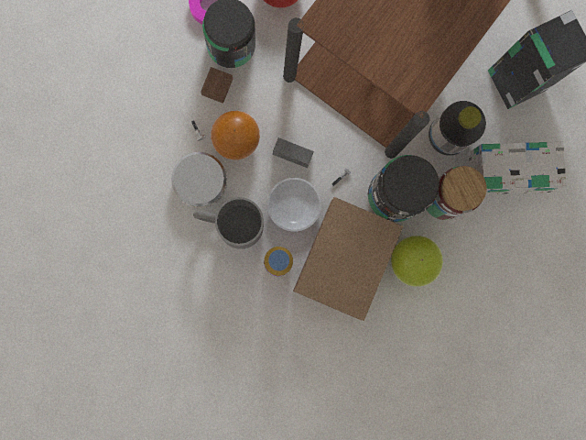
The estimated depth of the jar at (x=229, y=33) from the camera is 1.2 m.
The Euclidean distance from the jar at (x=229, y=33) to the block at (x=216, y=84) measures 0.1 m.
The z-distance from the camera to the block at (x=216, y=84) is 1.3 m.
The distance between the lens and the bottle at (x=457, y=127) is 1.2 m.
